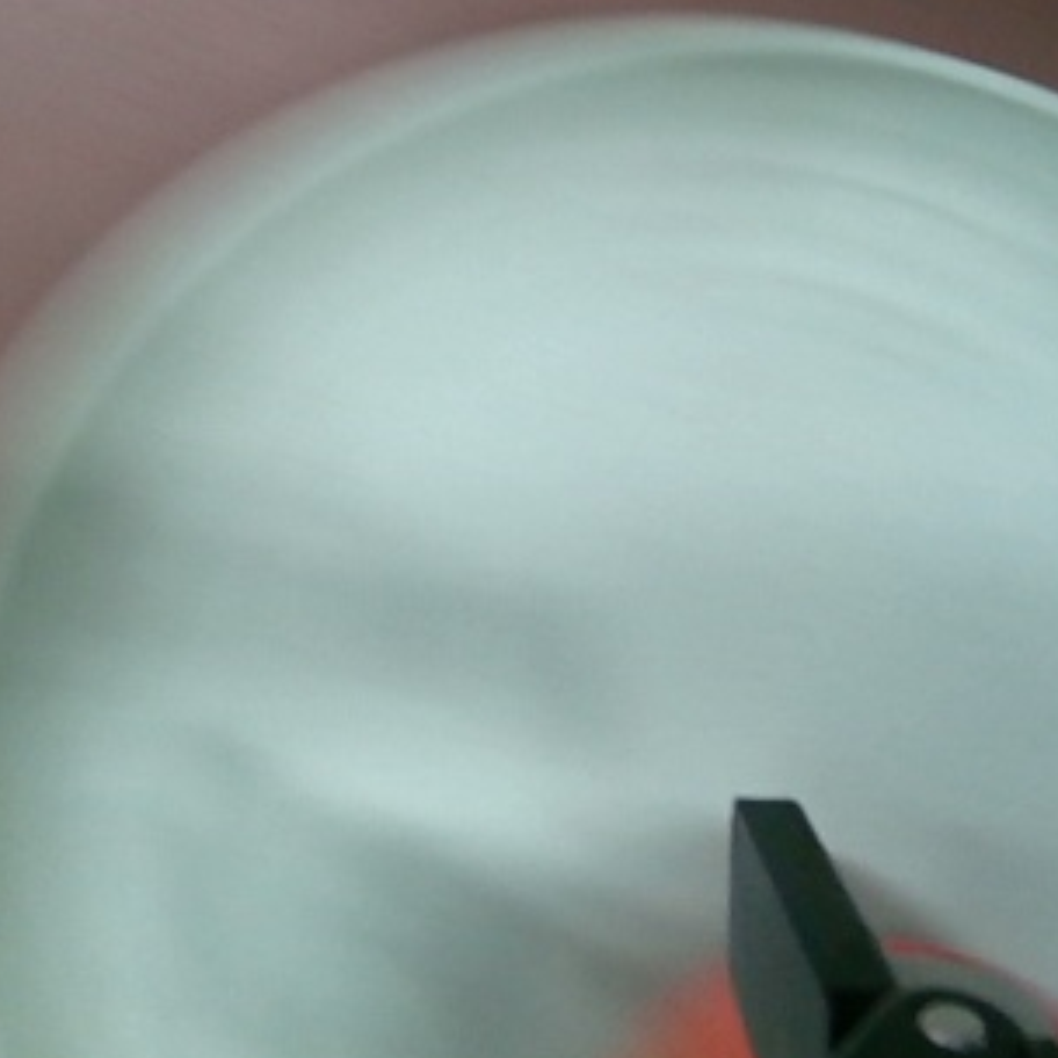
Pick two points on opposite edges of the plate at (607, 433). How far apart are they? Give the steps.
Actual size: about 14.4 cm
Edge pixels: (708, 22), (708, 958)
Apparent size = 958 - 22 = 936 px
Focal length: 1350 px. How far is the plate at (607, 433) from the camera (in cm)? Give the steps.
Depth = focal length * actual size / apparent size = 1350 * 14.4 / 936 = 20.8 cm
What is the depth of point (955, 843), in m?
0.203
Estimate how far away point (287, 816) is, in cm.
21.1
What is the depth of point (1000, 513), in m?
0.201
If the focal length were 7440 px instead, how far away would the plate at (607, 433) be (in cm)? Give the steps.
Depth = focal length * actual size / apparent size = 7440 * 14.4 / 936 = 114.5 cm
